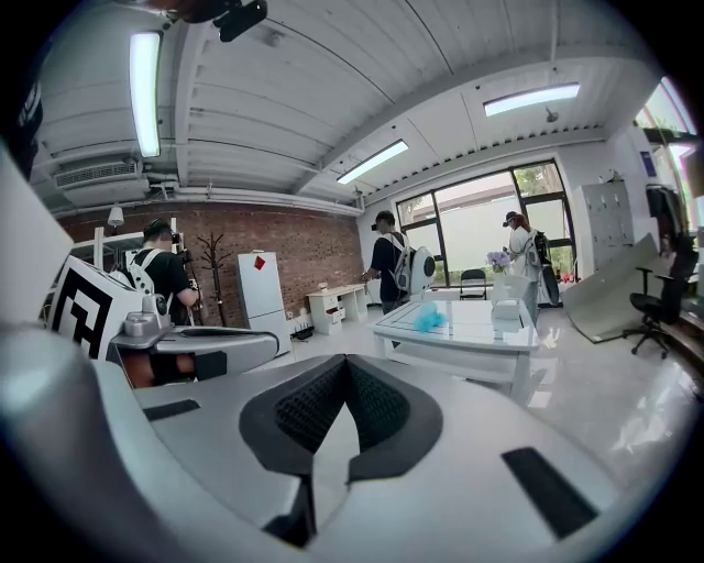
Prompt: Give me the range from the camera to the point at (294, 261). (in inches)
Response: 123.8 inches

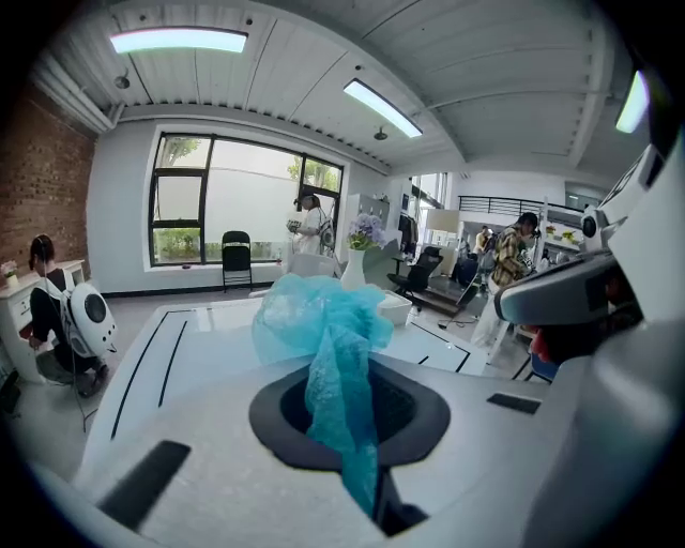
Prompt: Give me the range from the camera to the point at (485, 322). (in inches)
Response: 54.1 inches

